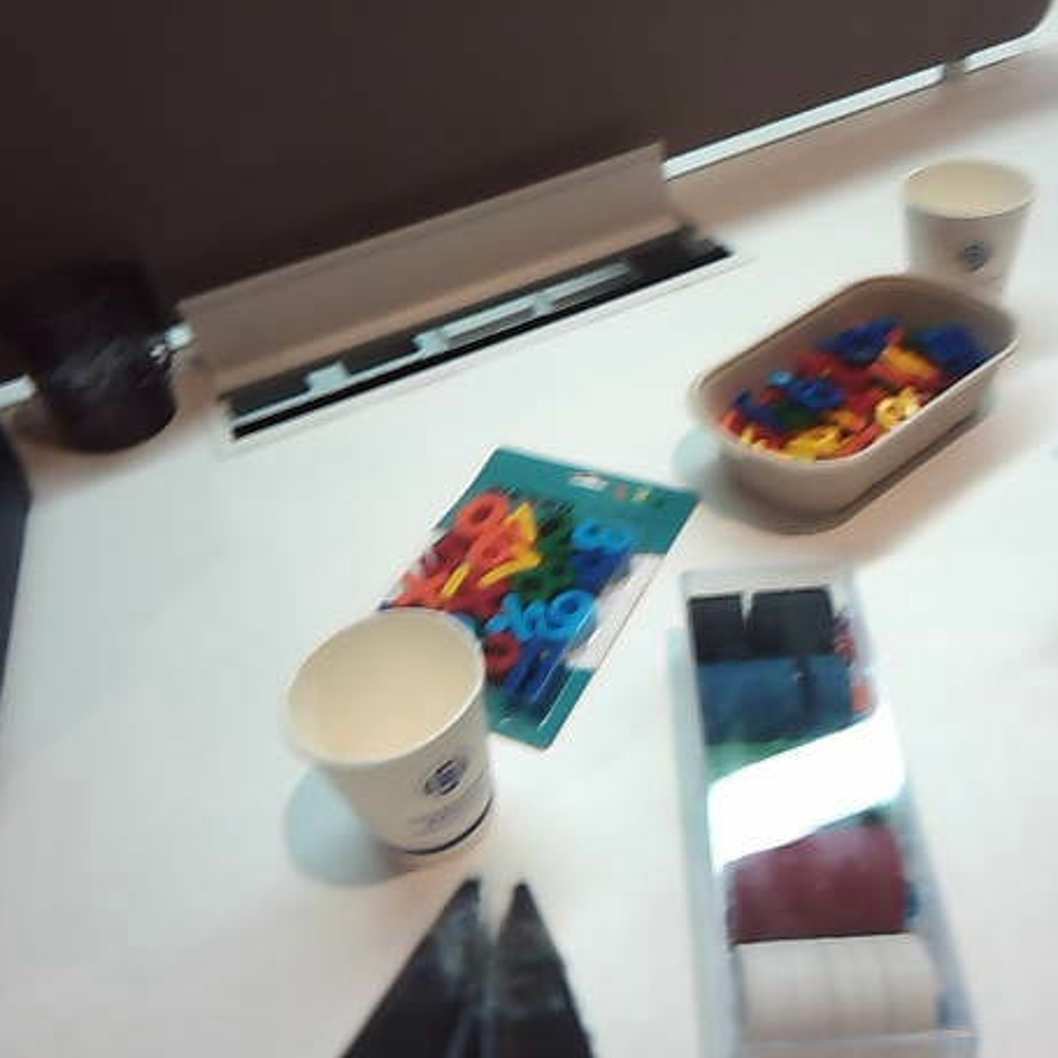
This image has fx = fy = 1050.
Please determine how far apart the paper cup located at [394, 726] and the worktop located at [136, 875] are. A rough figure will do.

5 inches

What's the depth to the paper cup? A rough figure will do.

18 inches

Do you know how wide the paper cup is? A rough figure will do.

3 inches

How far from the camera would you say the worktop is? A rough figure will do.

17 inches

